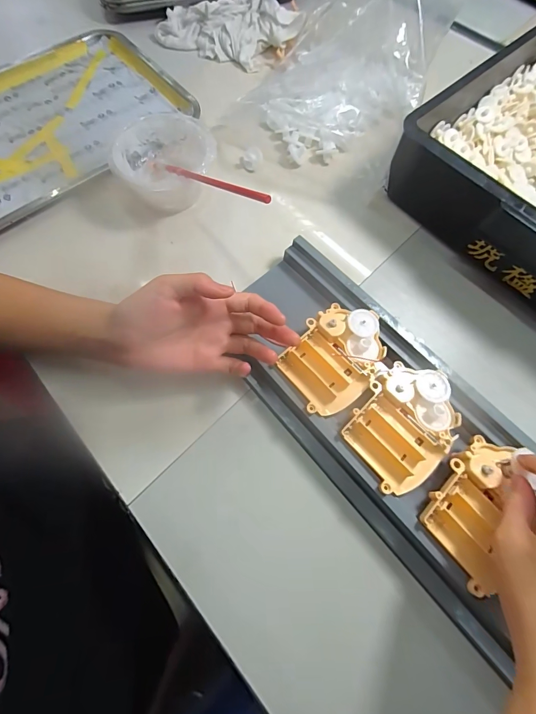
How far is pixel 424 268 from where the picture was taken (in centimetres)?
40.6

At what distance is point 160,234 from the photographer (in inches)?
15.68

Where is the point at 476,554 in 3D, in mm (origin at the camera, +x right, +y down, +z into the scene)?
(141, 129, 292)

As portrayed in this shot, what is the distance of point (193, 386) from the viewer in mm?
357

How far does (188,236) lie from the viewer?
1.316 ft

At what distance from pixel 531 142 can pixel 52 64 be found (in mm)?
670

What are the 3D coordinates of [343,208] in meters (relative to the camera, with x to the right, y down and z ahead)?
(0.090, -0.182, 0.419)

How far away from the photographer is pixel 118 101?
1.438ft

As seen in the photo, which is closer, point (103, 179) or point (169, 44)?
point (103, 179)

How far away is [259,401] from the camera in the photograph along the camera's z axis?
35.3 centimetres

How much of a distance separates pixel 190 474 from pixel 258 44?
587 mm

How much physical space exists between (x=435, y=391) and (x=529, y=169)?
1.098 feet

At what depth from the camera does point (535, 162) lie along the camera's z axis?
16.87 inches

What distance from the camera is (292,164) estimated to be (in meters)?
0.429

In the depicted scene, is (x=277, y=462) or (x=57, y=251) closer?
(x=277, y=462)

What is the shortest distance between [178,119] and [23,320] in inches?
10.64

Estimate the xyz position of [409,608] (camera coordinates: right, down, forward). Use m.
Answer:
(0.103, 0.180, 0.321)

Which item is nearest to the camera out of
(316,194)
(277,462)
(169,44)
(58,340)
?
(58,340)

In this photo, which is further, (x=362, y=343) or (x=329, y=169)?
(x=329, y=169)

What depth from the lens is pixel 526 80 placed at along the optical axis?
1.382ft

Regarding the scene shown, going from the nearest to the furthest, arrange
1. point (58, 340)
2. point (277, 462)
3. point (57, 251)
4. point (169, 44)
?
point (58, 340)
point (277, 462)
point (57, 251)
point (169, 44)

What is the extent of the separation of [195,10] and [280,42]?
146 millimetres

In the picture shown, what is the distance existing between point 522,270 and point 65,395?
0.462 meters
